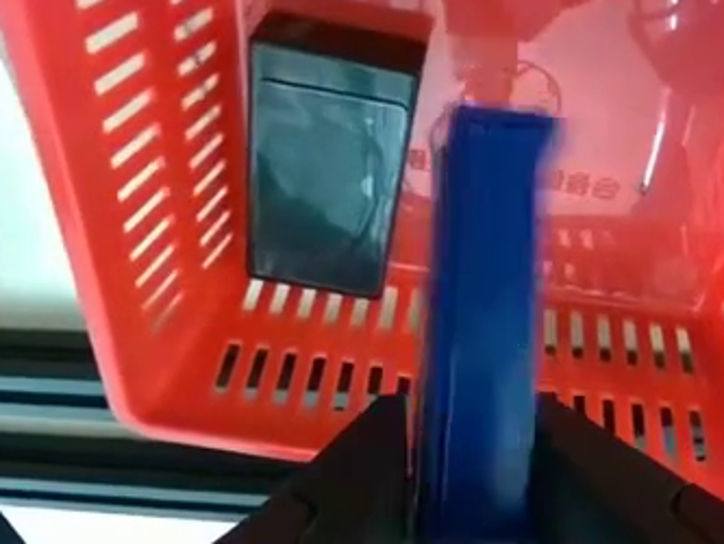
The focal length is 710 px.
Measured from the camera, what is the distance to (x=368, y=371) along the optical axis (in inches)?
6.78

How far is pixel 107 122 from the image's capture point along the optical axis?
0.126 meters

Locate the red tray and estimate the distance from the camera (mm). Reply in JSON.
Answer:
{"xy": [153, 209], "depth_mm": 147}

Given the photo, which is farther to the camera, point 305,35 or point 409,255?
point 409,255

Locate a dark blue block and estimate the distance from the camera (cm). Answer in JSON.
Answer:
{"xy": [485, 297], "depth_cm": 8.9}

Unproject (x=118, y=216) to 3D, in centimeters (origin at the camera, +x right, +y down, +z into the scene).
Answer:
(-4.5, -1.0, 13.6)

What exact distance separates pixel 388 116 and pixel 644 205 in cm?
6.9

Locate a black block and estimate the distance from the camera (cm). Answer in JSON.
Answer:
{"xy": [327, 166], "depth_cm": 15.4}

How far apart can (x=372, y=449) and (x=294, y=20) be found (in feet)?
0.332

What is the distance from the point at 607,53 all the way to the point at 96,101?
100mm

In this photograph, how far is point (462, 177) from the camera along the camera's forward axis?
0.300 ft

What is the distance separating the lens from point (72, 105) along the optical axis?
0.381 ft

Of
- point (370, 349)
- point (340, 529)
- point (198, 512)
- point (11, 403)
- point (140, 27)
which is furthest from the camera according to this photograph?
point (198, 512)

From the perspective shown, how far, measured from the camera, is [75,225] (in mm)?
126

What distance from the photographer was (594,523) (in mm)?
71

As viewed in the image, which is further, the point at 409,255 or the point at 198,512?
the point at 198,512

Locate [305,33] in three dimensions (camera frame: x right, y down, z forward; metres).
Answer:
(-0.011, -0.048, 0.147)

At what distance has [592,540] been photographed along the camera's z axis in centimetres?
7.2

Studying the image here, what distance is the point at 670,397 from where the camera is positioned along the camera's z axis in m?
0.170

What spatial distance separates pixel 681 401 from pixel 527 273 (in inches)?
4.09
